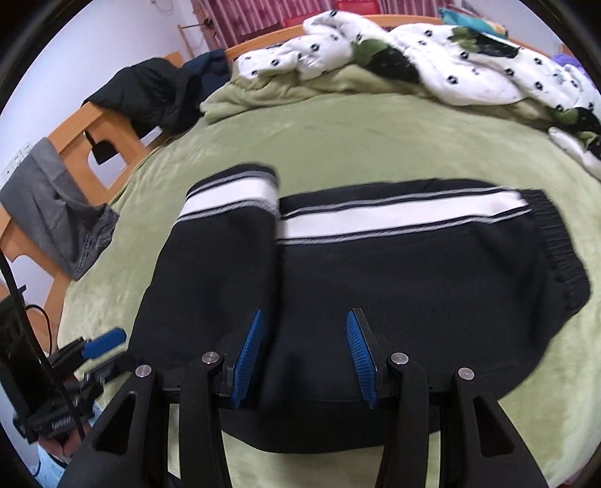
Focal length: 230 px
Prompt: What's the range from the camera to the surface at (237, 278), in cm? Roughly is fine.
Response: approx. 20 cm

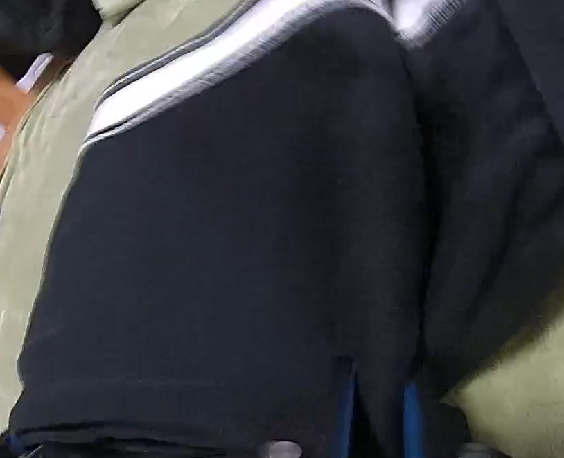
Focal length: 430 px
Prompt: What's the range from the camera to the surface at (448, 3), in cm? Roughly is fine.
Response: approx. 14 cm

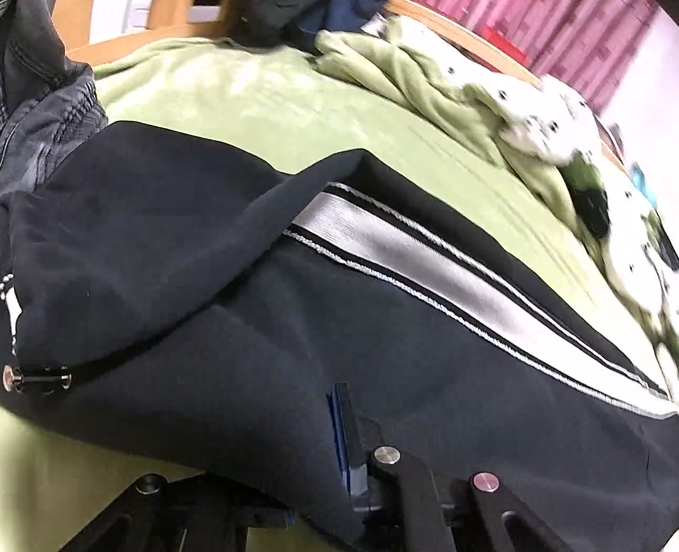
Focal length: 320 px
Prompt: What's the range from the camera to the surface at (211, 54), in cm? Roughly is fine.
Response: approx. 45 cm

